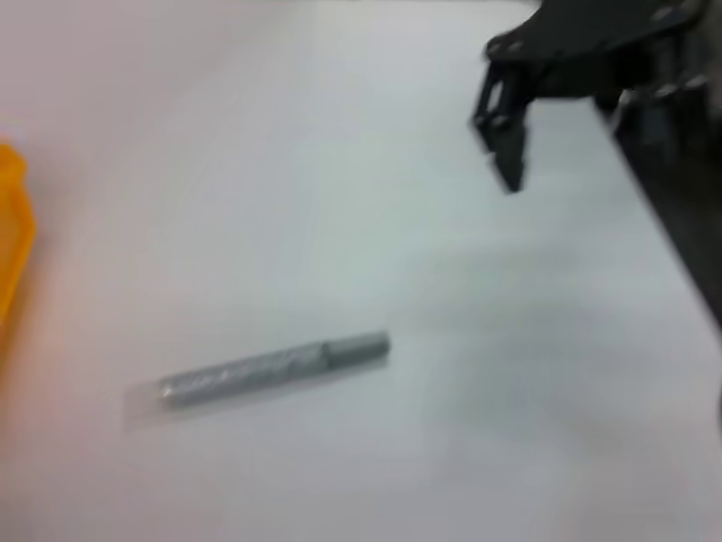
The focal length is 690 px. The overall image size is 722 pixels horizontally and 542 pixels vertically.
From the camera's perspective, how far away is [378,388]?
338 millimetres

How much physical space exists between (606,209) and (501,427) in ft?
0.587

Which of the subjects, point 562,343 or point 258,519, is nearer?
point 258,519

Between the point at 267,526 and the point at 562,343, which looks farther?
the point at 562,343

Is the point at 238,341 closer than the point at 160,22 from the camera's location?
Yes

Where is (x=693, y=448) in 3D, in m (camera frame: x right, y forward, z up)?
(0.158, 0.322, -0.081)

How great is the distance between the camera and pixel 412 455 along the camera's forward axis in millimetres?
315

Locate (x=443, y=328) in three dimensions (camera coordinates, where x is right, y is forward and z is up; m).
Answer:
(0.048, 0.364, -0.028)

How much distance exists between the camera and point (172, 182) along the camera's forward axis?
435 millimetres

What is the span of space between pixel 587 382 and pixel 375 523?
0.425 ft

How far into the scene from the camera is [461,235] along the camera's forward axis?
0.413 metres

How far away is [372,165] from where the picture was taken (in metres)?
0.454

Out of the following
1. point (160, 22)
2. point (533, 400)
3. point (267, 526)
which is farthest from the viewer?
point (160, 22)

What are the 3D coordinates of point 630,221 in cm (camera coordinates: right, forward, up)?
(17.0, 42.6, 3.2)

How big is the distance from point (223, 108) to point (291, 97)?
1.96 inches

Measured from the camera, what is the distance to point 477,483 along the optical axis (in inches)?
12.07

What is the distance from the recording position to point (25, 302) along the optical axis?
36.8cm

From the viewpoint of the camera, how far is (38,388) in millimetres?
332

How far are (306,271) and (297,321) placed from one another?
36 mm

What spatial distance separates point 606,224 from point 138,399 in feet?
0.947

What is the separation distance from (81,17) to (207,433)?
1.329 ft

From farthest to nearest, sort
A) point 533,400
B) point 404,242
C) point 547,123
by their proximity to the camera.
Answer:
point 547,123, point 404,242, point 533,400

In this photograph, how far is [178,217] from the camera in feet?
1.358
